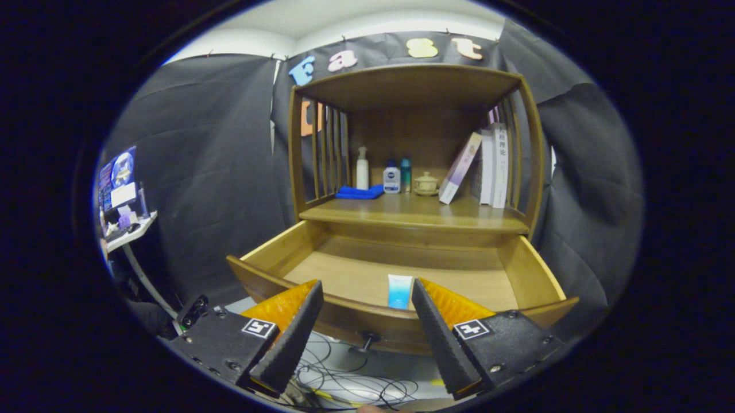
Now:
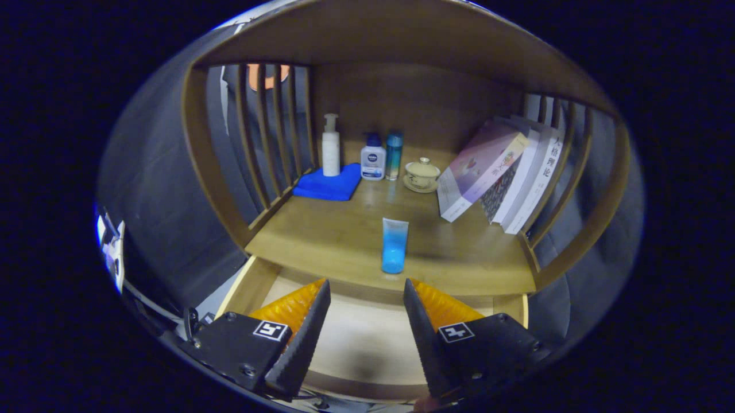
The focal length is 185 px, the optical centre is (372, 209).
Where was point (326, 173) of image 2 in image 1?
[359, 187]
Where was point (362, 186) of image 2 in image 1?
[385, 196]
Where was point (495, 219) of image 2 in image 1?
[482, 199]
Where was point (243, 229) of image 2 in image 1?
[302, 200]
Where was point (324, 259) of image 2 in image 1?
[357, 215]
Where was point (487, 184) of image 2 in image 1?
[463, 169]
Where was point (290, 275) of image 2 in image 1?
[326, 249]
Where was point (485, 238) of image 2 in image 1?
[475, 209]
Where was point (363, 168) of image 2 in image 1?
[385, 184]
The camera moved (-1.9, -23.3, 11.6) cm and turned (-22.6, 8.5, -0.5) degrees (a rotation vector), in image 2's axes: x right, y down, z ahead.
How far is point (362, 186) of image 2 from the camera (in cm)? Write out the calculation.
Same point in image 1: (385, 196)
Lens distortion: small
Without the rotation = (385, 196) rotated by (22.6, -8.5, 0.5) degrees = (358, 116)
Disparity in y = 116 - 186 = -70 px
Pixels from centre = 116 - 209 = -93 px
Depth = (focal length * move down - pixels from centre * move ahead) / disparity = (185 * (-23.3) - (-93) * 11.6) / (-70) = (-4310.5 - (-1078.8)) / (-70) = -3231.7 / (-70) = 46.2 cm
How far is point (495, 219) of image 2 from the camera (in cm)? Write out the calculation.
Same point in image 1: (482, 199)
Lens distortion: too large to triangulate
Estimated depth ~ 33.4 cm
